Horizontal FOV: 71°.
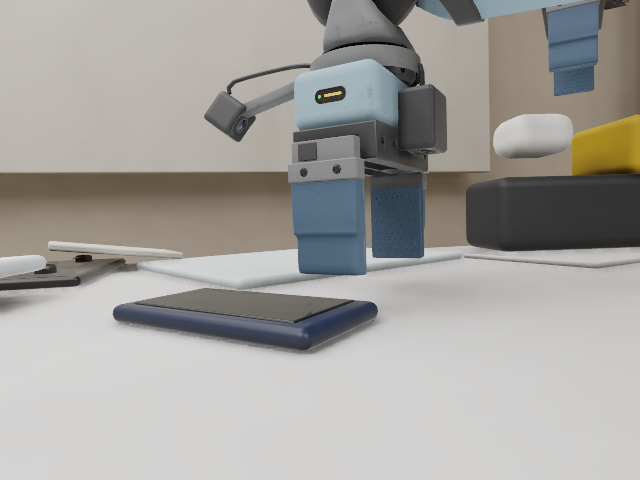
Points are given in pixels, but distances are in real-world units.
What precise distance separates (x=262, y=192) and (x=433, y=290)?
1163mm

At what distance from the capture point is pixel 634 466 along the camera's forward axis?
9.4cm

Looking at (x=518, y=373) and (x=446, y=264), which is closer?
(x=518, y=373)

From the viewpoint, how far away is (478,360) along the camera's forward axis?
165 millimetres

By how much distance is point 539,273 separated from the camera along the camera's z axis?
15.36 inches

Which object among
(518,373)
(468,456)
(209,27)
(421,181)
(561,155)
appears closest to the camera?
(468,456)

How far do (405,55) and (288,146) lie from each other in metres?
1.084

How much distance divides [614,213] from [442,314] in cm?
41.6

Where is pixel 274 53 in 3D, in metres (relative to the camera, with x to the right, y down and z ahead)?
(-0.131, -0.538, 1.300)

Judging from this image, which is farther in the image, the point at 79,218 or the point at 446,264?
the point at 79,218

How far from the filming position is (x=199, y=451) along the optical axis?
106 millimetres

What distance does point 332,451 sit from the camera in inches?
4.09

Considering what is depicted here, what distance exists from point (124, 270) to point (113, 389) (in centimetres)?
40.7

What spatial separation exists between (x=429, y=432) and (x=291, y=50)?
53.03 inches

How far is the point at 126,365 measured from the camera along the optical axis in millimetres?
171

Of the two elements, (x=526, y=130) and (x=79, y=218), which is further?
(x=79, y=218)

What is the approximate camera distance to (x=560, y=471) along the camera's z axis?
93mm

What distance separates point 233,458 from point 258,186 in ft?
4.461

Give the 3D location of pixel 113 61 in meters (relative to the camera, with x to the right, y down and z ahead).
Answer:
(-0.545, -0.471, 1.190)

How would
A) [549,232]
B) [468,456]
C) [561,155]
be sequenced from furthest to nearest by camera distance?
[561,155] → [549,232] → [468,456]

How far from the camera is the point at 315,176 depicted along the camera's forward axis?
0.239m

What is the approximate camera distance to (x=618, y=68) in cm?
179.0

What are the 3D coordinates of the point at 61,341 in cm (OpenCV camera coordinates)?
(-12.0, 4.7, 21.0)
